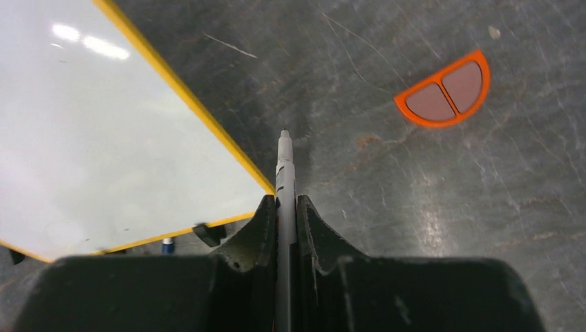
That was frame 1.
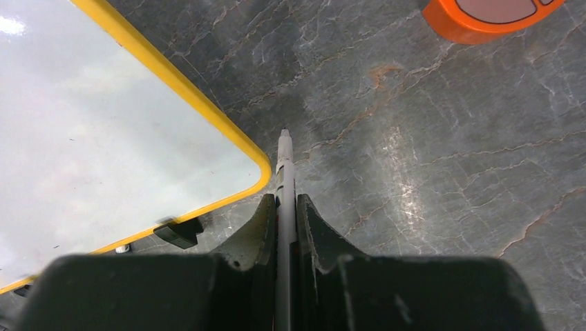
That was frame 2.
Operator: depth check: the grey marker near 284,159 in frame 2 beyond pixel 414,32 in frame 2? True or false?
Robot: False.
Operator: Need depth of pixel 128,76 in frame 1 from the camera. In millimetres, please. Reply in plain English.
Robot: Depth: 170 mm.
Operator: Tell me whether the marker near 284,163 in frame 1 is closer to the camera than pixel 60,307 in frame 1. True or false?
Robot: False.
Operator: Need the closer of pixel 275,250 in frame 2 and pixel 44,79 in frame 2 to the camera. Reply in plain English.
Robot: Pixel 275,250 in frame 2 is in front.
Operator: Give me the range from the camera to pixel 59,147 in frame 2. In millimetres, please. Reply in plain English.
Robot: I'd say 138 mm.
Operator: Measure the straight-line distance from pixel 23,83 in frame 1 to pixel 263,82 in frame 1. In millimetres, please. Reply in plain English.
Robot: It comes to 179 mm.
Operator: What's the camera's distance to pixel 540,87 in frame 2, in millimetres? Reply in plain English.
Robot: About 167 mm from the camera.
